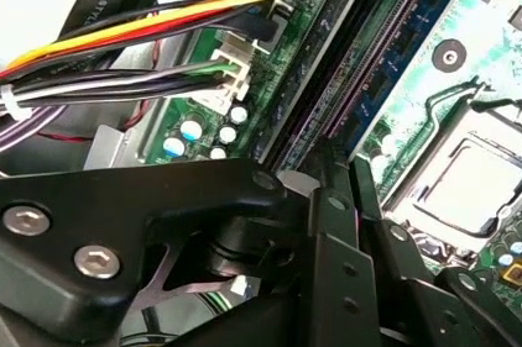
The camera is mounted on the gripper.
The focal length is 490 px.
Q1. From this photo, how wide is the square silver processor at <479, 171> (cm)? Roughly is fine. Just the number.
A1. 5

